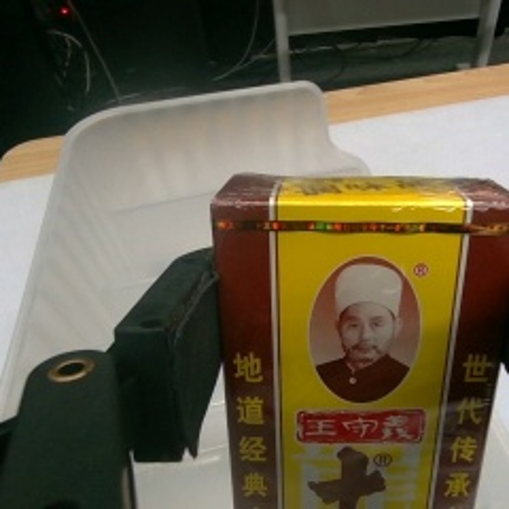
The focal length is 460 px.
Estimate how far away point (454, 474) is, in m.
0.097
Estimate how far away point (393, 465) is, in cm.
9.6
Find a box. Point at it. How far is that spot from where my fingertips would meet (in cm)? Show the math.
Where the fingertips would meet: at (355, 285), depth: about 11.4 cm
Box: at (367, 261), depth: about 8.5 cm
Forward = object depth - fingertip depth = 8.5 - 11.4 = -2.9 cm
Right of the fingertips: about 0.0 cm
Down from the fingertips: about -0.6 cm
Distance = sqrt(forward^2 + right^2 + down^2) = sqrt((-2.9)^2 + 0.0^2 + (-0.6)^2) = 3.0 cm
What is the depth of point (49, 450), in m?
0.051
